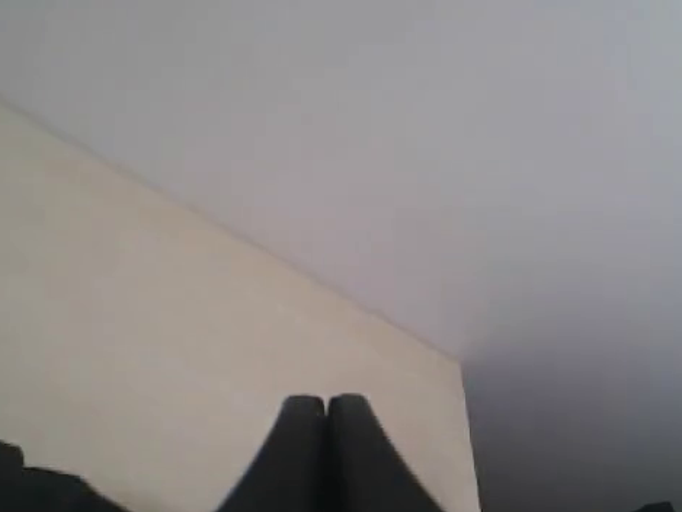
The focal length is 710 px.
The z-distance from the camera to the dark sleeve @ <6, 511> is 0.308 m.
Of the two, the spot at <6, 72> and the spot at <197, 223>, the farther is the spot at <197, 223>.
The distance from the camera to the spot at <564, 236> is 0.621 m.
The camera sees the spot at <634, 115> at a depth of 0.537 m.
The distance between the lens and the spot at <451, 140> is 0.559 m.
